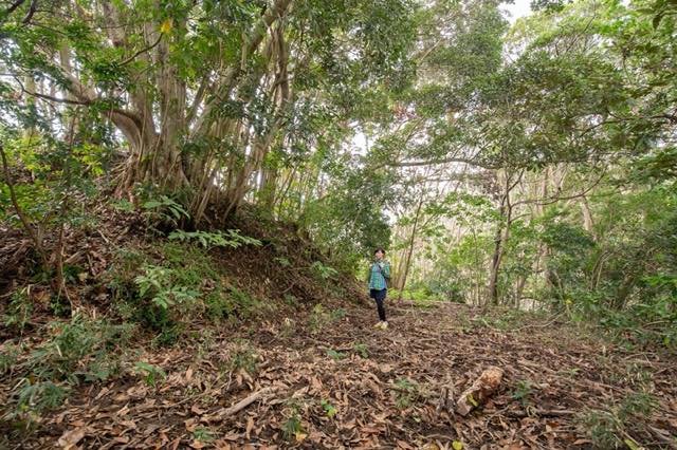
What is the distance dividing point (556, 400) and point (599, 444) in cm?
73

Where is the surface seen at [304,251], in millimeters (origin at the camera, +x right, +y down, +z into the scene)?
(-826, 648, 7793)

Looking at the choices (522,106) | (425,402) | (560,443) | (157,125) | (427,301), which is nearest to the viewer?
(560,443)

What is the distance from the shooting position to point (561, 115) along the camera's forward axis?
5754 mm

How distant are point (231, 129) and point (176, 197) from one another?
1.64 meters

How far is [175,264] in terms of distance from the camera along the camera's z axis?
4641mm

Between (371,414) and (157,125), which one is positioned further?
(157,125)

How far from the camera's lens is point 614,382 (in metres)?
3.53

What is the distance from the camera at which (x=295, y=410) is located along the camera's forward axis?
8.31ft

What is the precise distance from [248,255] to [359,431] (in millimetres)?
4240

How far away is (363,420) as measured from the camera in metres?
2.67

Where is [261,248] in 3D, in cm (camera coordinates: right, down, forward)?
(-155, 48, 655)

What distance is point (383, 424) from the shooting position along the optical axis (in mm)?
2654

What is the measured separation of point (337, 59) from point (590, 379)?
5.61 metres

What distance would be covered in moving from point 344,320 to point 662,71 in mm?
5629

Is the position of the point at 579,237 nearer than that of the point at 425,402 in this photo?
No

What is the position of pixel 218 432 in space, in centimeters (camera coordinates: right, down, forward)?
(-87, 150, 234)

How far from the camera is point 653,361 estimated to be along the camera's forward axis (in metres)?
4.30

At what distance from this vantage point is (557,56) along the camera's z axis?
7262mm

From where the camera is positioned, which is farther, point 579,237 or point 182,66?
point 579,237

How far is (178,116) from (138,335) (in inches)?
130

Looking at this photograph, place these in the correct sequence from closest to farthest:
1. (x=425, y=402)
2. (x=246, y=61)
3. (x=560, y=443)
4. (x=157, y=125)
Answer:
(x=560, y=443) → (x=425, y=402) → (x=246, y=61) → (x=157, y=125)

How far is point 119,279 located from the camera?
390 cm
